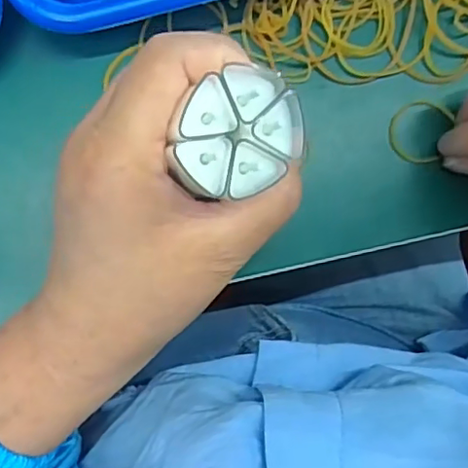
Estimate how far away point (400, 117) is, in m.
0.284
